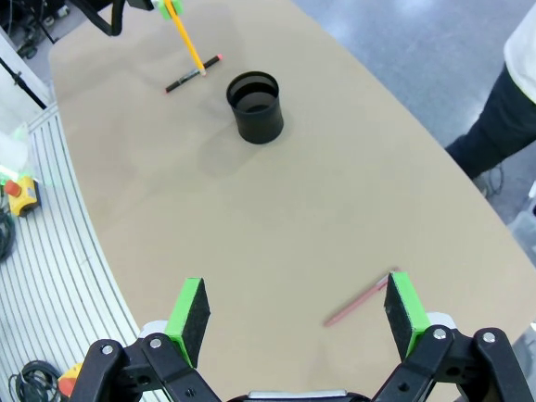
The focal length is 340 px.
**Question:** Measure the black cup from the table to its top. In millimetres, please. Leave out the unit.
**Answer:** 92

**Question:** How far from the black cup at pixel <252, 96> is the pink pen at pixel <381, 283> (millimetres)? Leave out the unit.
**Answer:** 362

